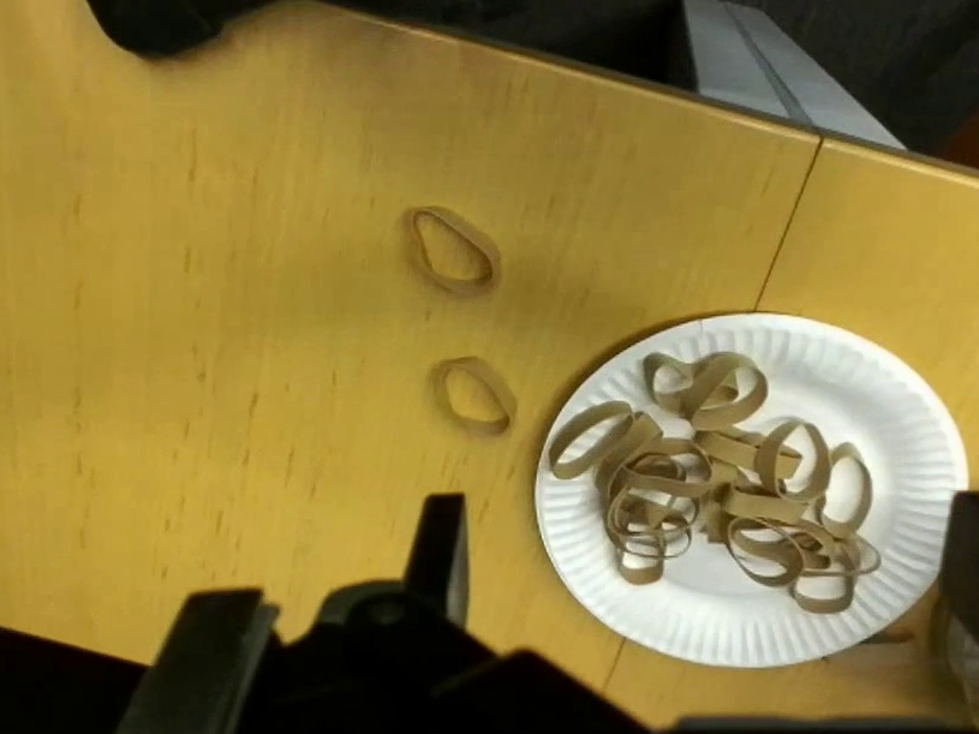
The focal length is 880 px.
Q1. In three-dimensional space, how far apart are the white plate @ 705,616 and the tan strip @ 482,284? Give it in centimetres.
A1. 24.5 cm

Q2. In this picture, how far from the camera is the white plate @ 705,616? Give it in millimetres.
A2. 537 mm

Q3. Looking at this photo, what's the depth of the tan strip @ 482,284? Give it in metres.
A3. 0.445 m

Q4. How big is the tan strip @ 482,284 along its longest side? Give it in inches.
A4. 2.2 in

